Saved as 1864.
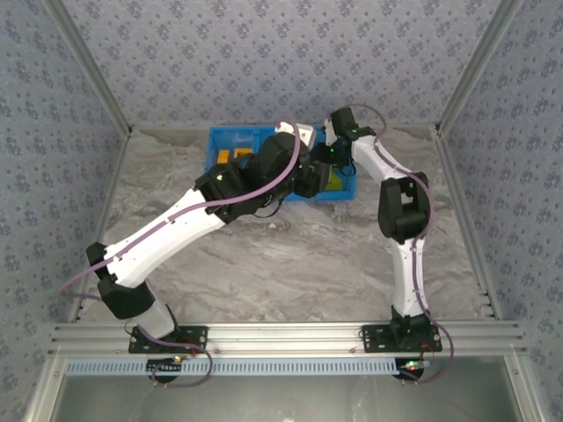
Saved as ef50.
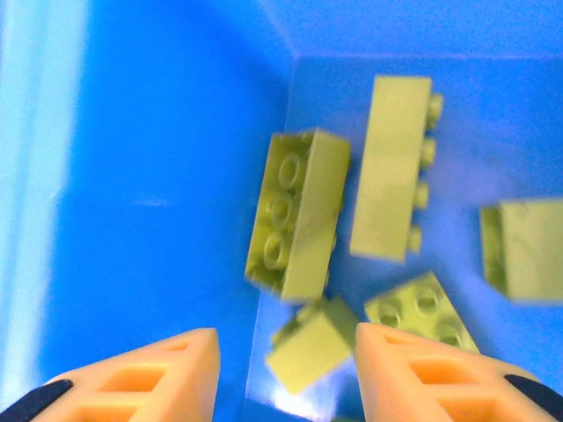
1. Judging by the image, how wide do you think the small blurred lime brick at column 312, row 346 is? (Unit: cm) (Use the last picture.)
2.4
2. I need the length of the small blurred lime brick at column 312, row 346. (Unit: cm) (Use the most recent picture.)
4.0
